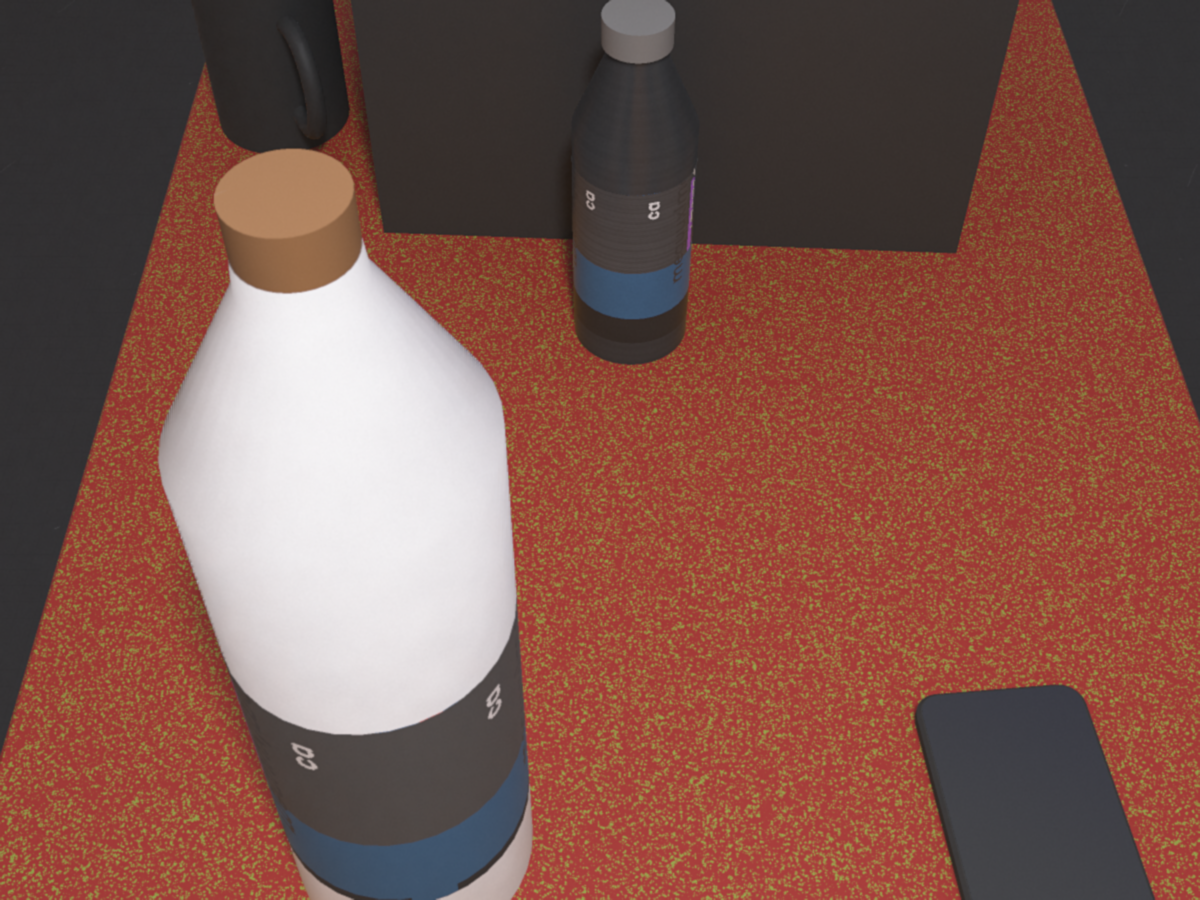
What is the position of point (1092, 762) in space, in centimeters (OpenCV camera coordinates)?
(19.0, 12.0, 56.8)

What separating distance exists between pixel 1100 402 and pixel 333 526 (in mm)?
466

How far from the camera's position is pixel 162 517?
25.77 inches

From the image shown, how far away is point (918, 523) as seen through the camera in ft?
2.15

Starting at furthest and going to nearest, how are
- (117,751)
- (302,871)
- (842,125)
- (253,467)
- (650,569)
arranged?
(842,125)
(650,569)
(117,751)
(302,871)
(253,467)

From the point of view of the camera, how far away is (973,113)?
702 mm

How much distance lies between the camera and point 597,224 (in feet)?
2.15

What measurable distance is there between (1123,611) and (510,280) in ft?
1.10

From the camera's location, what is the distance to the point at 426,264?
76.2 centimetres

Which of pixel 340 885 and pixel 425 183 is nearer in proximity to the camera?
pixel 340 885

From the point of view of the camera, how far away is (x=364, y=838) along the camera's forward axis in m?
0.46

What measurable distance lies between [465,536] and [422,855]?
15.1 centimetres

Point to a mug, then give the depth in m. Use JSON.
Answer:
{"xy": [272, 70], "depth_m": 0.779}

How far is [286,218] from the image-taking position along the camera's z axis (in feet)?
1.03

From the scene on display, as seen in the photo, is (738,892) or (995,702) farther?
(995,702)

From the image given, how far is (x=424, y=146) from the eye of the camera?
2.406 feet

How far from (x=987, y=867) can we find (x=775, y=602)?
0.14 meters

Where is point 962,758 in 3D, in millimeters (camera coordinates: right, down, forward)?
(140, 119, 569)
